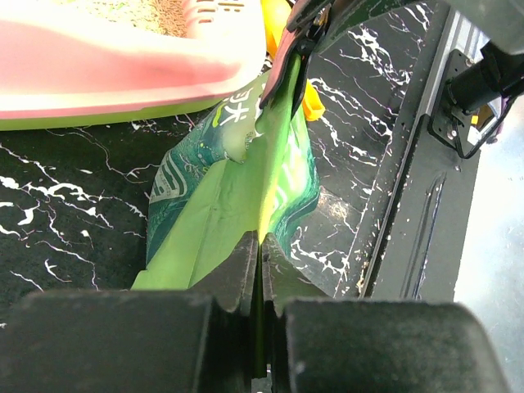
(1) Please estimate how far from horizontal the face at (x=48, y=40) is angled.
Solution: 78 degrees
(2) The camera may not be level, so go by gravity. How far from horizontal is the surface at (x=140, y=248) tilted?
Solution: 0 degrees
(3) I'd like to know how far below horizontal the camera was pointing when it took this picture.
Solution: 64 degrees
